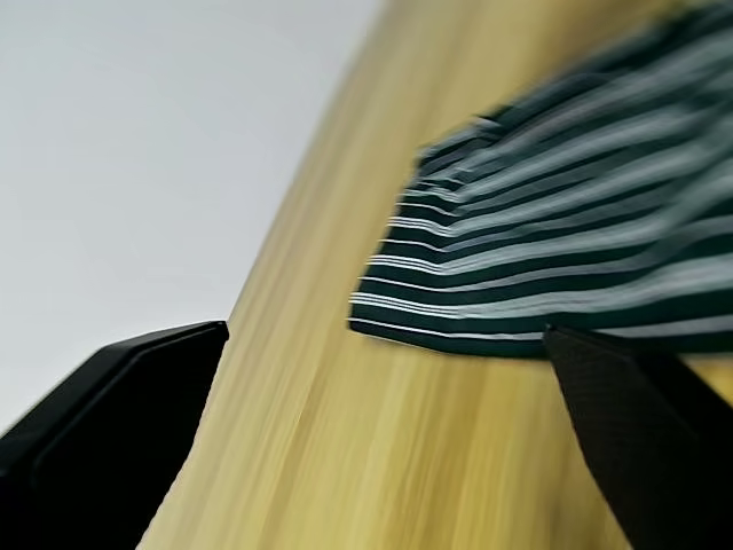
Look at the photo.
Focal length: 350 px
Question: At what distance from the camera does pixel 266,523 appear?
Answer: 30.6 cm.

Question: At what distance from the camera does pixel 416,167 appear?
Answer: 35.0 cm.

Question: At what distance from the camera does pixel 263,501 appear?
Answer: 32.4 cm.

Question: At what distance from the camera does pixel 680,182 appear?
Answer: 15.8 cm.

Question: At what distance from the camera does pixel 533,125 appear?
Answer: 24.8 cm.

Question: At what distance from the camera does pixel 654,116 appear?
Answer: 18.2 cm.

Question: How far is pixel 631,444 from me, looking through this camera?
Answer: 6.2 cm.

Question: How much distance lies between pixel 416,167 and pixel 680,182, point to point?
Answer: 22.8 cm.

